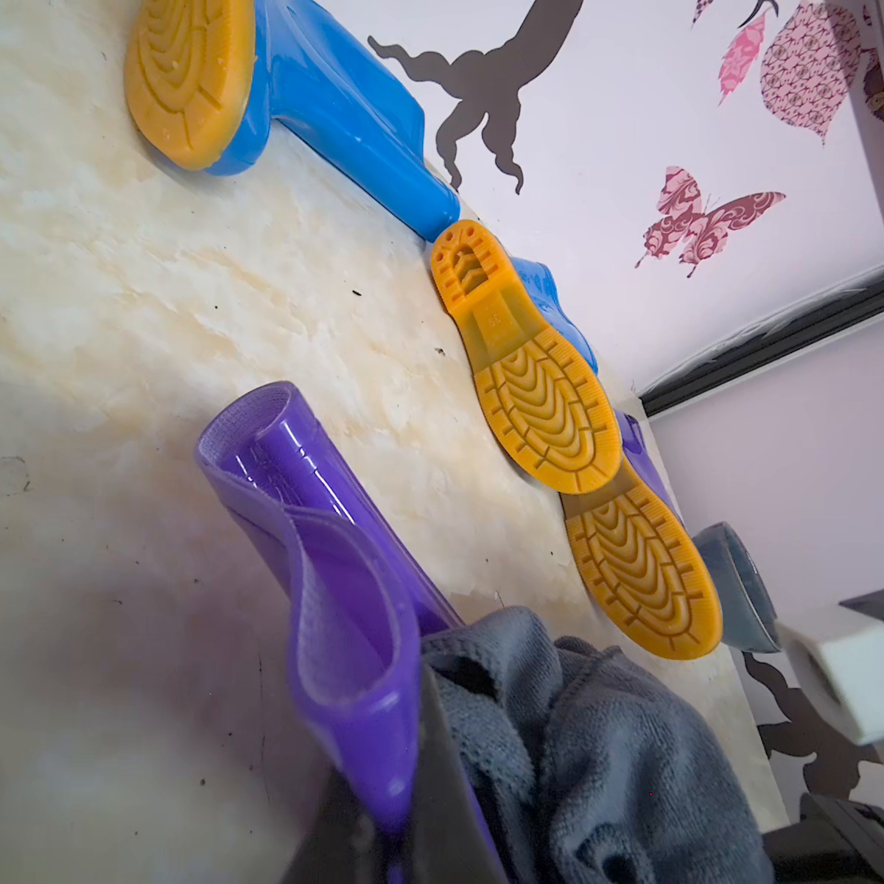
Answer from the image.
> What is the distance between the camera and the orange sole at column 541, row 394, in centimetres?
The orange sole at column 541, row 394 sits about 38.4 centimetres away.
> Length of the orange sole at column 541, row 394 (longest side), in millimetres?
That's around 234 millimetres.
